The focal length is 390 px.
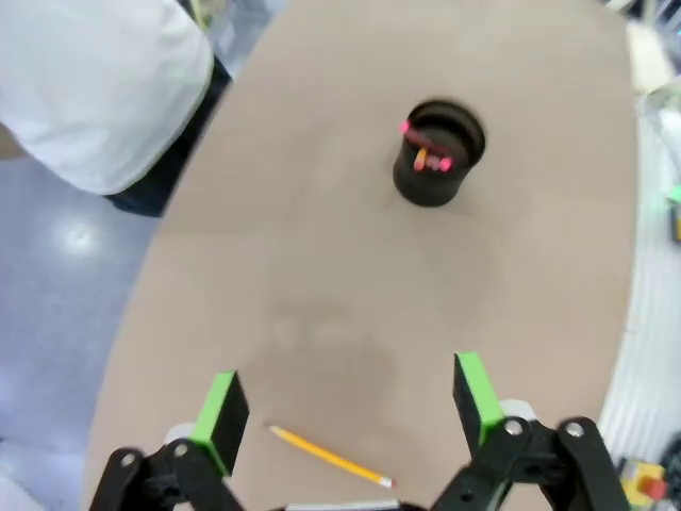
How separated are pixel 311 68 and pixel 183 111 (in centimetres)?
25.0

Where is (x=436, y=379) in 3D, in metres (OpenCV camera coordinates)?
(0.103, 0.127, 0.404)

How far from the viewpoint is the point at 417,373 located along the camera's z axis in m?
0.406

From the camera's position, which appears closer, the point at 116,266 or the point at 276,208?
the point at 276,208

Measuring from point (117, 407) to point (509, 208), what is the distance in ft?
1.777

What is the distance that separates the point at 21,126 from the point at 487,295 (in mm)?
644

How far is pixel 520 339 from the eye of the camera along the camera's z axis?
1.346ft

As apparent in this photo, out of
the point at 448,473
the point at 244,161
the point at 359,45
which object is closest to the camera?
the point at 448,473

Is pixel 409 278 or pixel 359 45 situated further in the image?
pixel 359 45

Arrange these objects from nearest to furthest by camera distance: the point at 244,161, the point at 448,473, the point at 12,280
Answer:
the point at 448,473 → the point at 244,161 → the point at 12,280

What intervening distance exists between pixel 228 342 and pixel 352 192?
0.223m

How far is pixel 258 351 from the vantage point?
412 millimetres

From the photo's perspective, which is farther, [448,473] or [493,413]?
[448,473]

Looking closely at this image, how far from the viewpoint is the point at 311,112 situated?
1.533 feet

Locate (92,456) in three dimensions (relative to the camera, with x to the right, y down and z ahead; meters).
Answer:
(-0.328, 0.251, 0.385)

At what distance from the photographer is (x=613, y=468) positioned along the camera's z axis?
0.226ft

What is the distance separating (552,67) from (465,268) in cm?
36.5

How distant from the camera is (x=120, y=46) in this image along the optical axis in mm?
401

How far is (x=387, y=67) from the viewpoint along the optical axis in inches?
18.91

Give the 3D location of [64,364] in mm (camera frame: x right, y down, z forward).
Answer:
(-1200, 432, 1319)

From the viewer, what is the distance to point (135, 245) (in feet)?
4.660

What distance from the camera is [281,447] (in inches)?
15.38

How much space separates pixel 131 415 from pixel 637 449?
2.657ft
